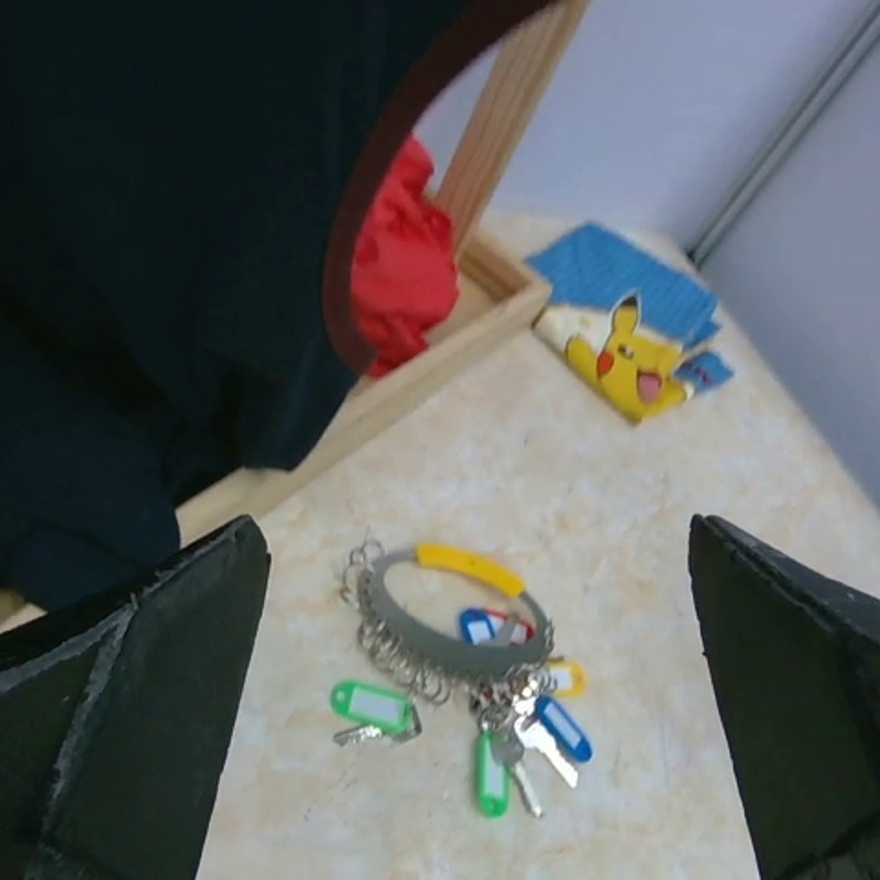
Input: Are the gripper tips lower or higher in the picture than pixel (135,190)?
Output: The gripper tips are lower in the picture.
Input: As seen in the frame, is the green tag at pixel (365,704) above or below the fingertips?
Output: In the frame, the green tag at pixel (365,704) is below the fingertips.
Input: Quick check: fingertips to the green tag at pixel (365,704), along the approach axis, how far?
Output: 7 cm in the pointing direction.
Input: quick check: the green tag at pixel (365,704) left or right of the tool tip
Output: Left.
